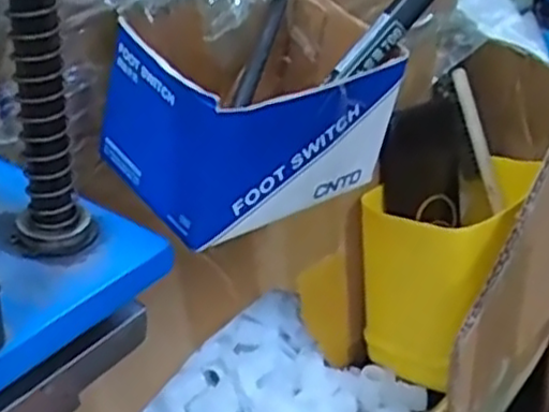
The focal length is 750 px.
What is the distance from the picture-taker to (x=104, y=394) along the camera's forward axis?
0.445m

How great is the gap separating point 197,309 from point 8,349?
0.210 meters

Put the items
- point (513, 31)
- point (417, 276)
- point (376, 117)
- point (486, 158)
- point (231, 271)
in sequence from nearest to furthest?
point (376, 117)
point (231, 271)
point (417, 276)
point (486, 158)
point (513, 31)

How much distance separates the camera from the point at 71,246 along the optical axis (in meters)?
0.293

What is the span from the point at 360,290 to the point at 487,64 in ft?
0.675

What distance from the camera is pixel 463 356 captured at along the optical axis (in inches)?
18.34

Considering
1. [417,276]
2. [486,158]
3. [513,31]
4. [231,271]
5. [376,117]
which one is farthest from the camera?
[513,31]

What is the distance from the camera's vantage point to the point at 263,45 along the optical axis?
0.367 metres

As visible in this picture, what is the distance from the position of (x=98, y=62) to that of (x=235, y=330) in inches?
9.48

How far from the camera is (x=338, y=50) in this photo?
0.386m

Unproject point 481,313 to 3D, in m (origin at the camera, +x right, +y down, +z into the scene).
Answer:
(0.125, 0.065, 0.463)

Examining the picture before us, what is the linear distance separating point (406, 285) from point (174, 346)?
0.547 ft

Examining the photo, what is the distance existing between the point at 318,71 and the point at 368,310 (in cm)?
21.4

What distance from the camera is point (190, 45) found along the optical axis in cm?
36.6

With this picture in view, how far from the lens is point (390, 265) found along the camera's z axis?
0.521 meters

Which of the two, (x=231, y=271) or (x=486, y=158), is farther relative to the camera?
(x=486, y=158)

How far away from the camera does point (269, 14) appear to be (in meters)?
0.381

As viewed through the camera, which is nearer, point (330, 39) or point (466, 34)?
point (330, 39)

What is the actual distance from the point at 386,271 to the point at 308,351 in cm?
8.0

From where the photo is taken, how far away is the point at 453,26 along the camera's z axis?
0.587 m

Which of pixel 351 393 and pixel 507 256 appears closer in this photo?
pixel 507 256

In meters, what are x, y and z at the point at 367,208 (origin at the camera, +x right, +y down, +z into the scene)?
(0.063, 0.002, 0.514)

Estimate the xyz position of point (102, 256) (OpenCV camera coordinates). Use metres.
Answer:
(-0.067, 0.020, 0.289)
